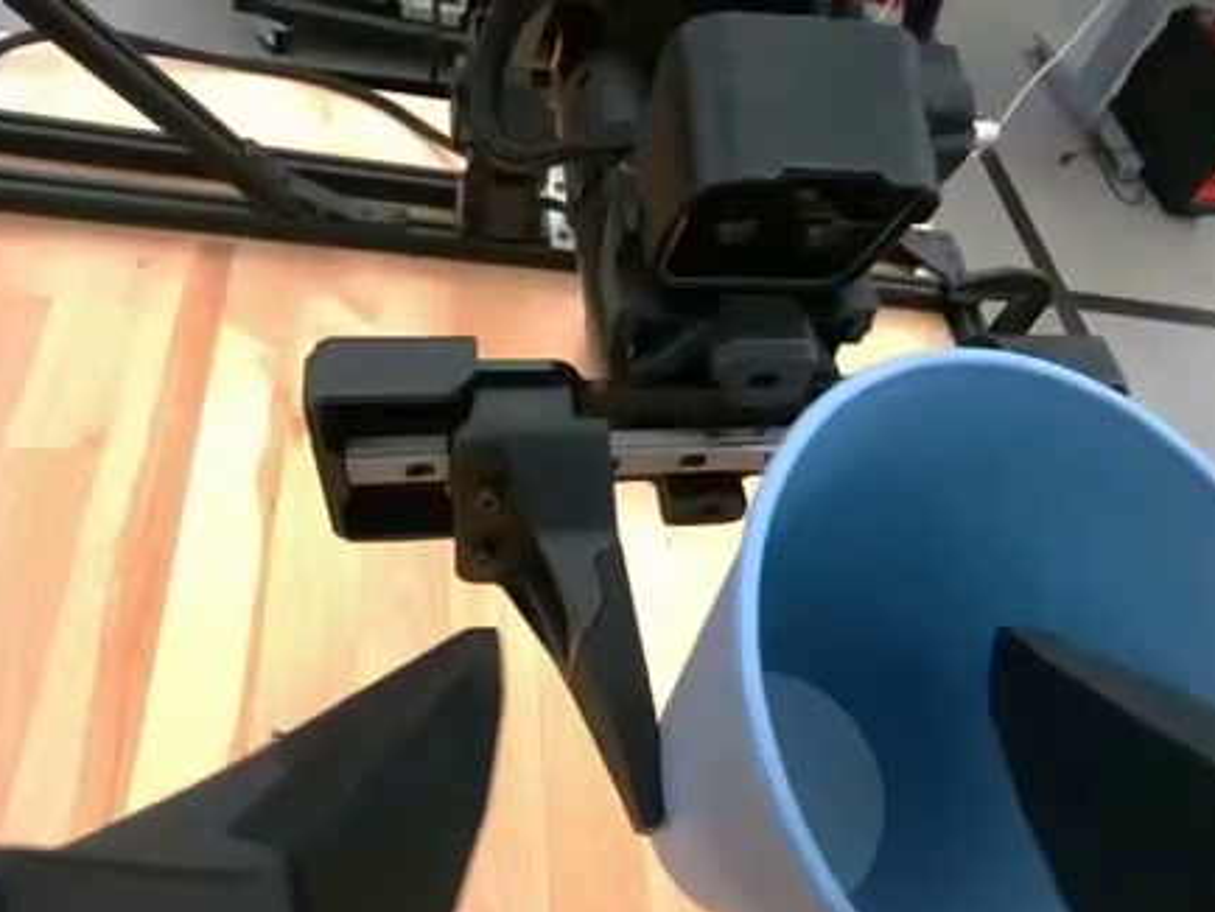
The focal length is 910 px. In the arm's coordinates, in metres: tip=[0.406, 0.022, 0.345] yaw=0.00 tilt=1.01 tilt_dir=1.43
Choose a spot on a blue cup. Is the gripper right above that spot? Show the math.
Blue cup: pixel (984, 502)
Spot straight below the gripper: (722, 692)
Offset right in the picture ≈ 0.039 m
Offset up in the picture ≈ 0.031 m
Picture right, in the arm's axes = (cos(yaw), sin(yaw)) = (cos(0.00), sin(0.00)) = (1.000, 0.000)
Picture up, in the arm's axes = (-sin(yaw), cos(yaw)) = (0.000, 1.000)
Move = offset right × picture right + offset up × picture up = 0.039 × (1.000, 0.000) + 0.031 × (0.000, 1.000) = (0.039, 0.031) m
New position = tip + move = (0.406, 0.022) + (0.039, 0.031) = (0.445, 0.053) m
Distance to move = √(0.039² + 0.031²) = 0.050 m
Lined up (within 0.02 m)? 0.050 ≥ 0.02, so no
